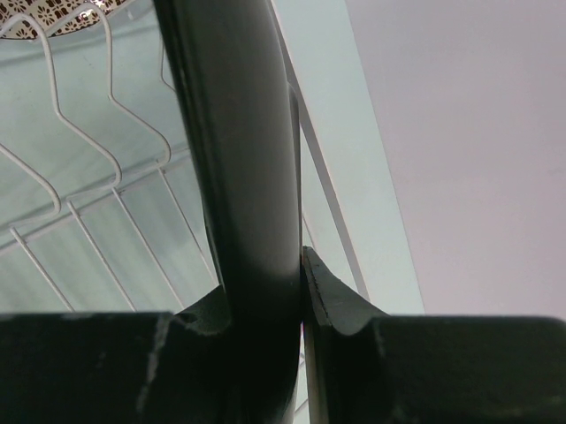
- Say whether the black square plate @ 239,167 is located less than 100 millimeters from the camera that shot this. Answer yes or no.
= yes
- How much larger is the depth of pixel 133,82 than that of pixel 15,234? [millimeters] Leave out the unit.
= 35
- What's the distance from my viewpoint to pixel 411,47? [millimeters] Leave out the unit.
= 325
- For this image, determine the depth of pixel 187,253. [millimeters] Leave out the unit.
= 277
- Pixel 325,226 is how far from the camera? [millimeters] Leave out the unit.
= 367
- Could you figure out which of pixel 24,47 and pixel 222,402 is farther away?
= pixel 24,47
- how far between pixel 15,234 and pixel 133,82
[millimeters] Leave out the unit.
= 123
